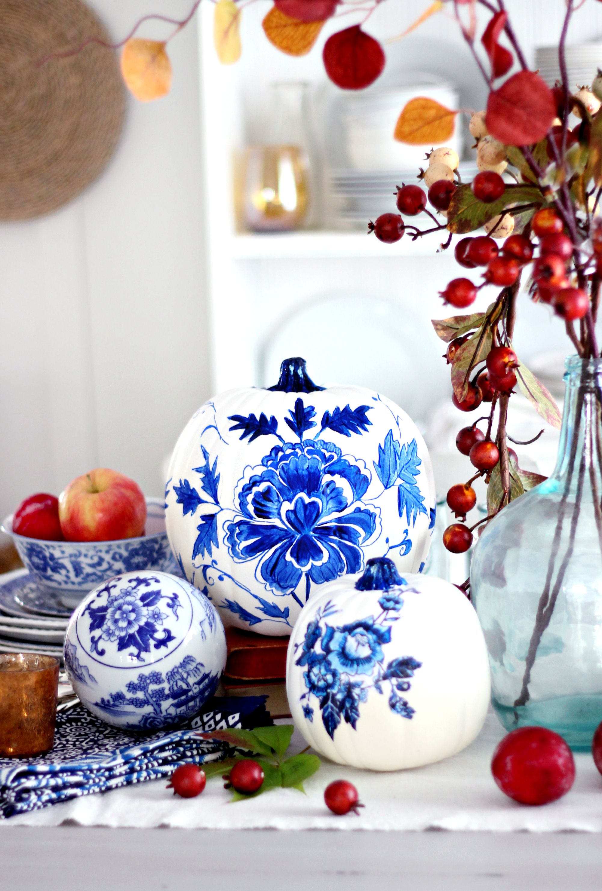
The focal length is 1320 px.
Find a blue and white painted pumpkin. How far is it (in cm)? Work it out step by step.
Pixel: (293, 495)
Edges: (173, 546), (422, 439)
Size in the image = sqrt((422 - 173)^2 + (546 - 439)^2) = 271 px
True size ≈ 20.4 cm
Depth = focal length * true size / size in the image = 1320 * 20.4 / 271 = 99.4 cm
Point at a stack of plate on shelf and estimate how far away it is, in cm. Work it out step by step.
Pixel: (374, 193)
Edges: (329, 204), (475, 172)
Size in the image = sqrt((475 - 329)^2 + (204 - 172)^2) = 149 px
True size ≈ 25.4 cm
Depth = focal length * true size / size in the image = 1320 * 25.4 / 149 = 225.0 cm
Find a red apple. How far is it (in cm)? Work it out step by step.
Pixel: (102, 508)
Edges: (59, 511), (145, 504)
Size in the image = sqrt((145 - 59)^2 + (511 - 504)^2) = 86 px
True size ≈ 7.9 cm
Depth = focal length * true size / size in the image = 1320 * 7.9 / 86 = 121.3 cm
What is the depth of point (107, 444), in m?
2.909
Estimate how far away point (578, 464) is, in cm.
90.4
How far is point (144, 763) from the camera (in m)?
0.914
